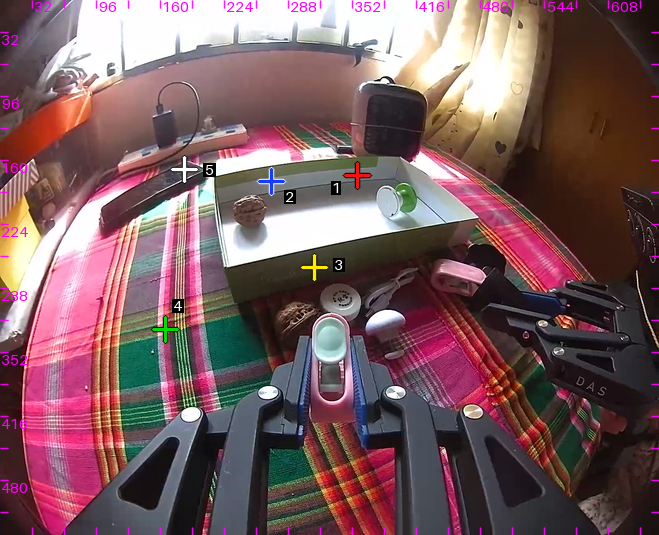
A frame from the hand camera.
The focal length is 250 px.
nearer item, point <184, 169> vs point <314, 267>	Point <314, 267>.
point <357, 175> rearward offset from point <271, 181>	1.6 inches.
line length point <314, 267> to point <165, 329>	4.7 inches.
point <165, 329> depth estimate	6.0 inches.
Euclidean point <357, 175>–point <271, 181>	4.3 inches.
